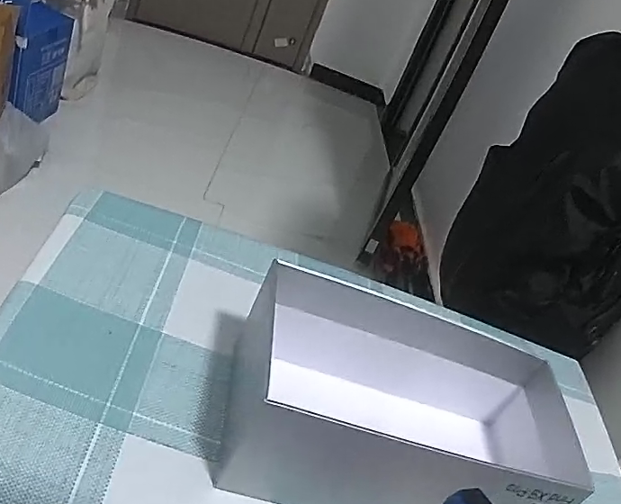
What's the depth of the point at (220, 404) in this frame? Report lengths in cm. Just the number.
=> 26.7
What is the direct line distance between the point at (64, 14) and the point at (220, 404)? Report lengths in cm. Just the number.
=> 128.0
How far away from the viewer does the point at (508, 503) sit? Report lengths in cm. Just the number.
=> 23.3
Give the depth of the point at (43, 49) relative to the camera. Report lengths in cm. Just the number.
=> 111.7
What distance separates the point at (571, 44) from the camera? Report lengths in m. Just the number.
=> 0.932
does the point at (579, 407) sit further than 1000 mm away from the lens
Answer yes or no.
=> No
